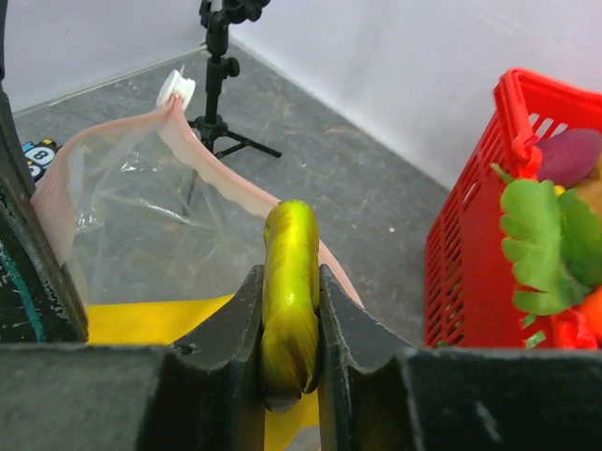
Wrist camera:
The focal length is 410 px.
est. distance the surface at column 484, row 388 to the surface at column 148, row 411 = 2.7 centimeters
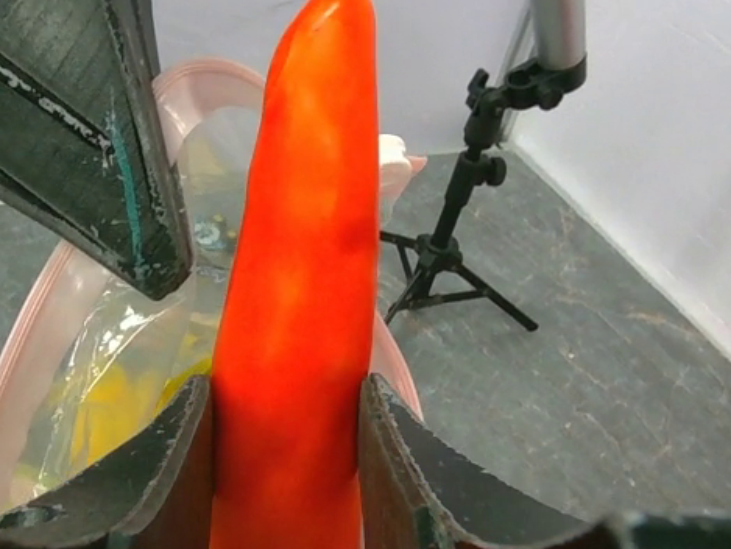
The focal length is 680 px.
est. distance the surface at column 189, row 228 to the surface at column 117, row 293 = 2.5 centimeters
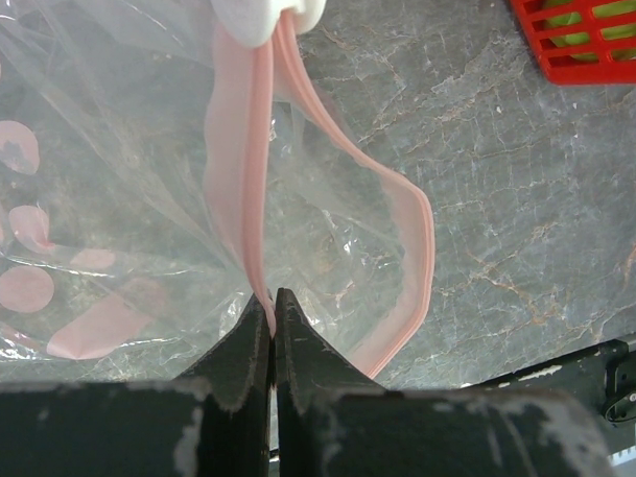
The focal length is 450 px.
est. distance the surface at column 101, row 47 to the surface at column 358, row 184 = 18.8 centimeters
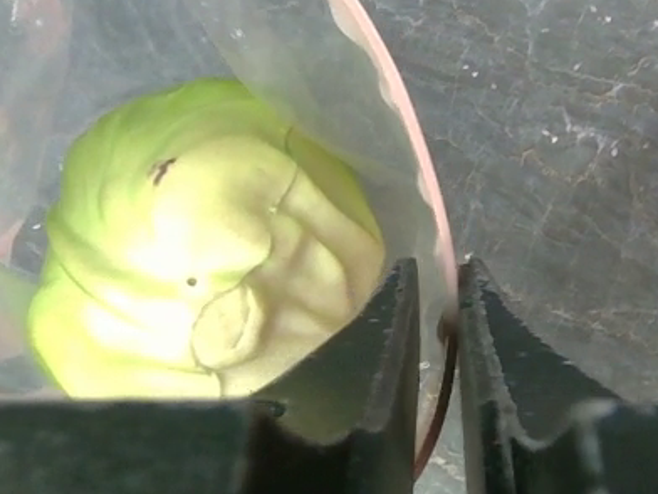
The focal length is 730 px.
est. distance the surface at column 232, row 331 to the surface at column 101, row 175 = 4.6 centimeters
